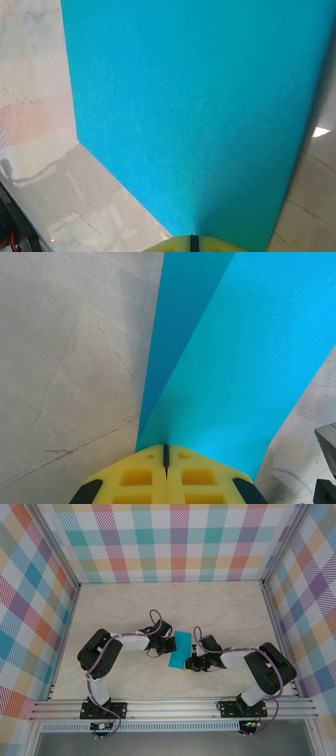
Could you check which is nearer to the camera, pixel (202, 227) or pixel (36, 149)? Pixel (202, 227)
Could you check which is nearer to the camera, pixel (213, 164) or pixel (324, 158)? Pixel (324, 158)
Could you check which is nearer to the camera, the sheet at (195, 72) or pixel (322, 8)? Pixel (322, 8)
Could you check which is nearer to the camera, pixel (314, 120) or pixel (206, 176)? Pixel (314, 120)
